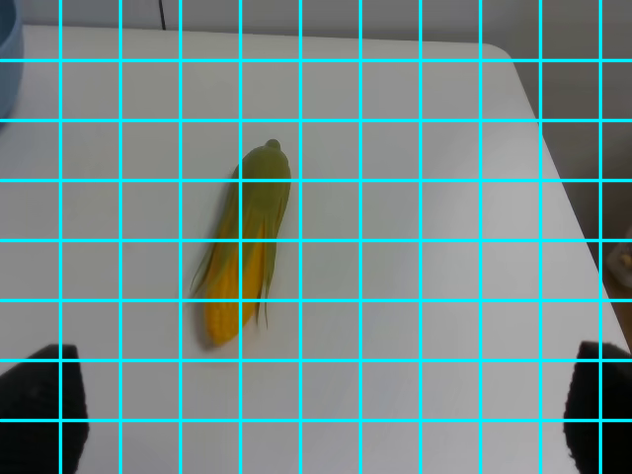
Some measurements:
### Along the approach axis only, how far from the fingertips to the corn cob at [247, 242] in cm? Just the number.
29.6

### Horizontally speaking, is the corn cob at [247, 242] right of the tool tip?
no

